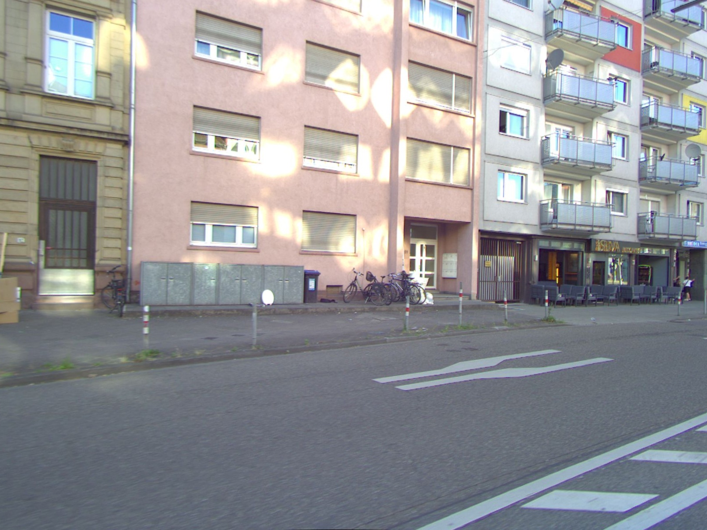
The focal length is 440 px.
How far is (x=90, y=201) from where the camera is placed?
12.2 metres

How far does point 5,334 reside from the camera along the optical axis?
794 cm

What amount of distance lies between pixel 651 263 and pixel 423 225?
15407mm

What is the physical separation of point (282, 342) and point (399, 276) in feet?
26.0

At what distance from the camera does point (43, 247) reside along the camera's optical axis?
1177cm

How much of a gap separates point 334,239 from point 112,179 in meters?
7.37

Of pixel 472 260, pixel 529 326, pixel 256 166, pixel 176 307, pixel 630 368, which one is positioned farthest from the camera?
pixel 472 260

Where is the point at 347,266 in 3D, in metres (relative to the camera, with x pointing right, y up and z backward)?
(-0.21, -0.05, -16.12)

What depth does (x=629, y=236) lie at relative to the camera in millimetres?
23960

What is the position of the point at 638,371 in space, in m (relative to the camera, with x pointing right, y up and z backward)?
(4.58, -1.64, -7.13)

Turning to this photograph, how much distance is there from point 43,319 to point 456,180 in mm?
14883

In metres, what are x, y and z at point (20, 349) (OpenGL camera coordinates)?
(-5.47, -1.33, -6.96)

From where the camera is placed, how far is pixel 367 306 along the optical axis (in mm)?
14332

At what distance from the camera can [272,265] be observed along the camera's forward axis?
13.8 meters

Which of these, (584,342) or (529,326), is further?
(529,326)

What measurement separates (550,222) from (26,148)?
1975 centimetres

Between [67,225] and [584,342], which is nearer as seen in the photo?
[584,342]

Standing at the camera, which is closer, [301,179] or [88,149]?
[88,149]

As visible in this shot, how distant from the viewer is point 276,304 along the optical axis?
12869mm

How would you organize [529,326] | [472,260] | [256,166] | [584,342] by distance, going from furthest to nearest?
[472,260], [256,166], [529,326], [584,342]

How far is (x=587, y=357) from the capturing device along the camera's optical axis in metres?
8.09

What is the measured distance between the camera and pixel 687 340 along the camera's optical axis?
10719 millimetres

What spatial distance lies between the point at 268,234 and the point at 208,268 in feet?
8.38
